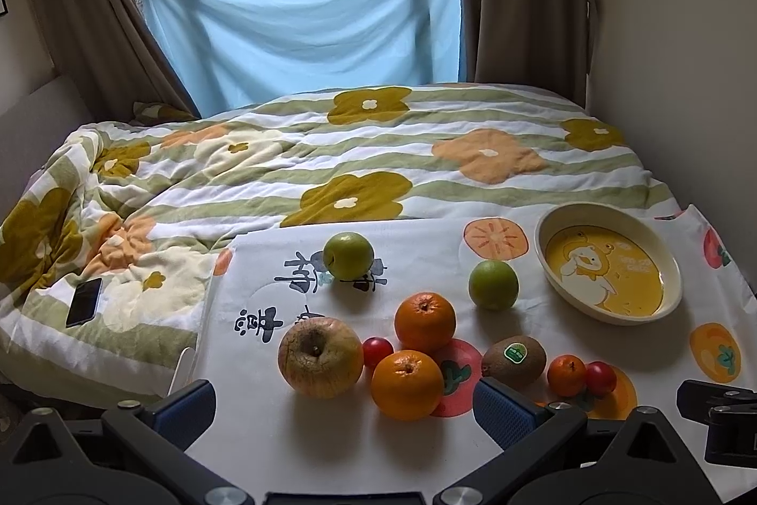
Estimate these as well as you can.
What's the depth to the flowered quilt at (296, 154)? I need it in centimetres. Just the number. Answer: 107.6
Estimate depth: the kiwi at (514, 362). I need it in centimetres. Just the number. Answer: 31.6
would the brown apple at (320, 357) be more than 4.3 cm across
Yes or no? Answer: yes
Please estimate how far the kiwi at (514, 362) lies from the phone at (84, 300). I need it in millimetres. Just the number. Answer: 866
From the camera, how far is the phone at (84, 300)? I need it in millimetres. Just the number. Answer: 773
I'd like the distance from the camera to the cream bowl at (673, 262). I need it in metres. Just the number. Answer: 0.364
